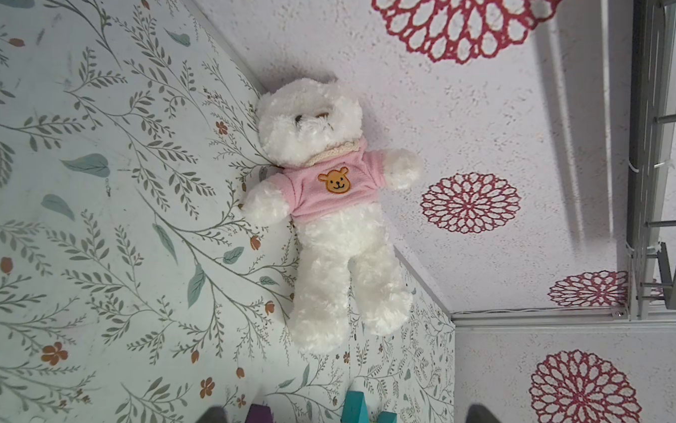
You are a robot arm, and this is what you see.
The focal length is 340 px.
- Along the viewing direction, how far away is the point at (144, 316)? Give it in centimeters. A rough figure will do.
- 28 centimeters
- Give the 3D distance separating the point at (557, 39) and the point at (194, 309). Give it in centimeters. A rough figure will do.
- 46 centimeters
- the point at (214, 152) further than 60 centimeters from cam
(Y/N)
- N
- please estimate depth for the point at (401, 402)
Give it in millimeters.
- 582 millimeters
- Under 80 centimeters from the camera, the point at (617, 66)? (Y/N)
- Y
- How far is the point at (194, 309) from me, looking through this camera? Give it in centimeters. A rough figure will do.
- 32 centimeters
